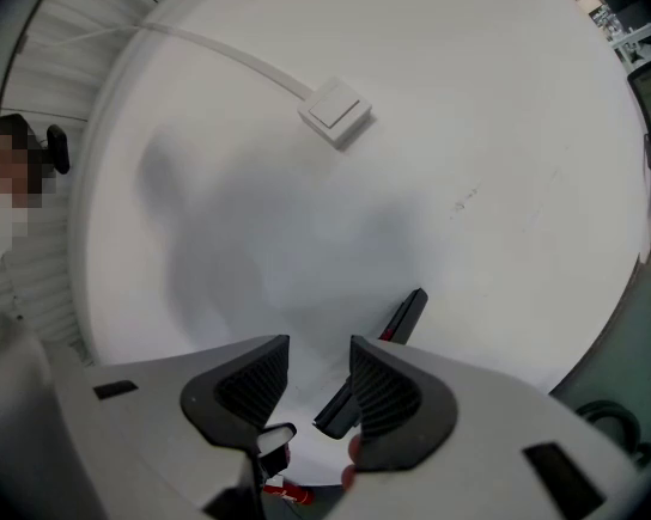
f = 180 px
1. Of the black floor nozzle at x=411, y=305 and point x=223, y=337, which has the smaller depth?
the black floor nozzle at x=411, y=305
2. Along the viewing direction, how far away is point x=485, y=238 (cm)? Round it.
28 centimetres
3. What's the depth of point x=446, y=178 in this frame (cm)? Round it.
26 centimetres
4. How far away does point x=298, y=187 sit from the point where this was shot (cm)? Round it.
31 centimetres
